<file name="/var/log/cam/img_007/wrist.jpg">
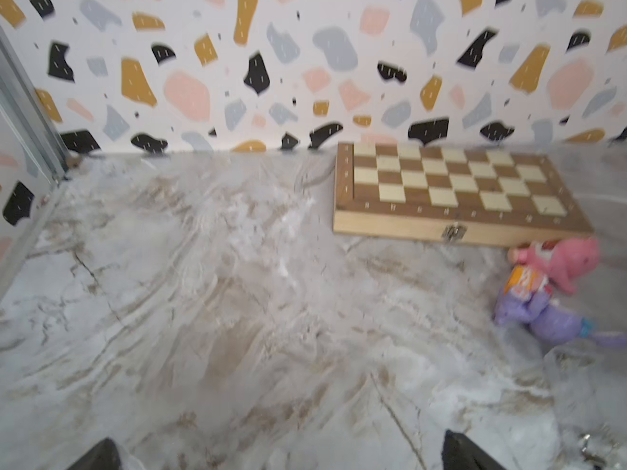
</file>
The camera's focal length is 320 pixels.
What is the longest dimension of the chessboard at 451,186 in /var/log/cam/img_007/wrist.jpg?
~23.8 centimetres
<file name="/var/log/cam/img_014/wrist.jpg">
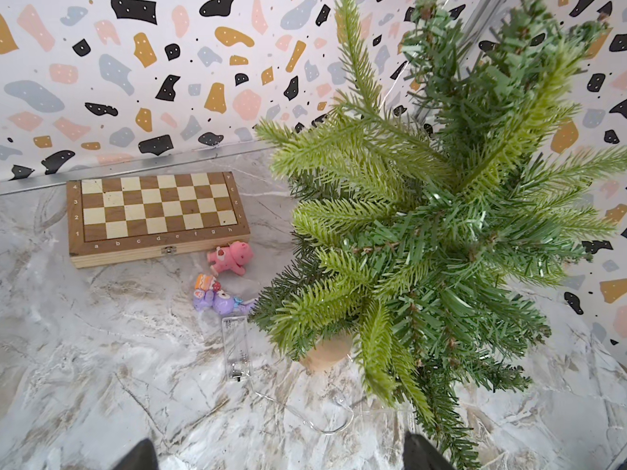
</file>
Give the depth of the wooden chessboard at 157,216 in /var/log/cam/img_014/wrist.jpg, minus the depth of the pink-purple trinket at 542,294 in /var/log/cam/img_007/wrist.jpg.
21.3 centimetres
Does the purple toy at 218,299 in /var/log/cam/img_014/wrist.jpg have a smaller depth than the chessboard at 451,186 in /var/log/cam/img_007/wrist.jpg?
no
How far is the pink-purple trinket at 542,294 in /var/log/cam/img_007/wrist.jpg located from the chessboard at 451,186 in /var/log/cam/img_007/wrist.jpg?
~13.4 centimetres
